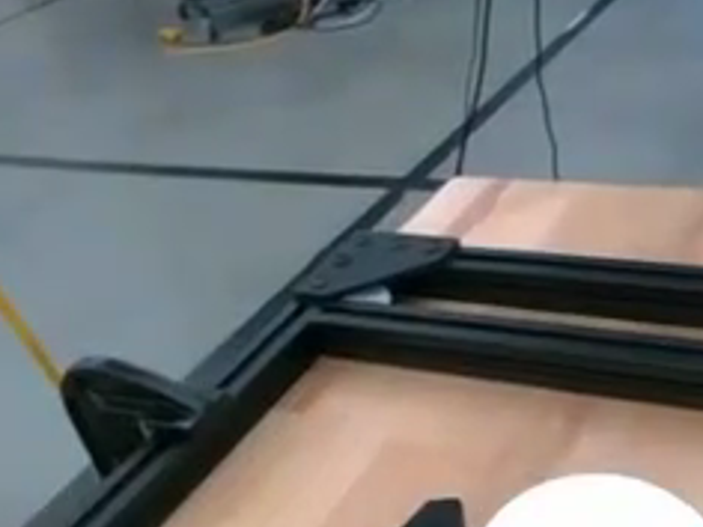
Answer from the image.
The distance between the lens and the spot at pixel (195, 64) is 295cm.
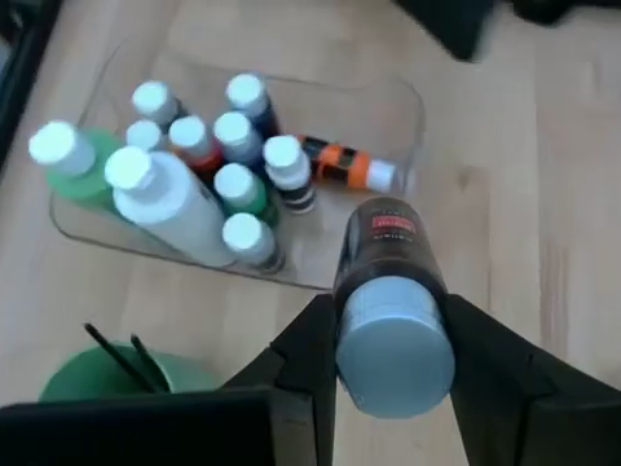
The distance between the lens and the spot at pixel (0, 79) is 46cm.
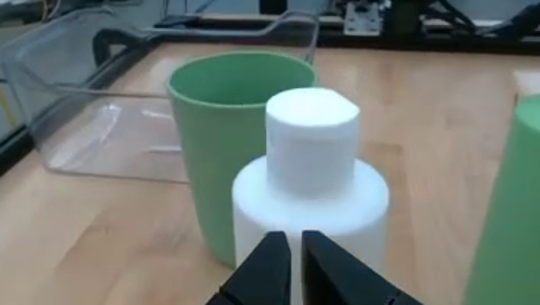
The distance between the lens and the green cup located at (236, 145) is 25cm.
